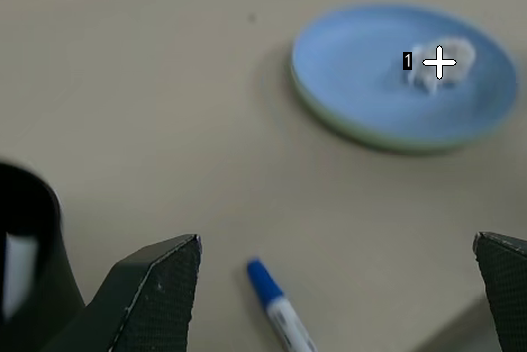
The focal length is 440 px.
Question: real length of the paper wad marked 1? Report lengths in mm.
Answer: 65 mm.

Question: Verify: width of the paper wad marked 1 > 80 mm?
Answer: Nope.

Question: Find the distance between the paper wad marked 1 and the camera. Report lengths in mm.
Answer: 384 mm.

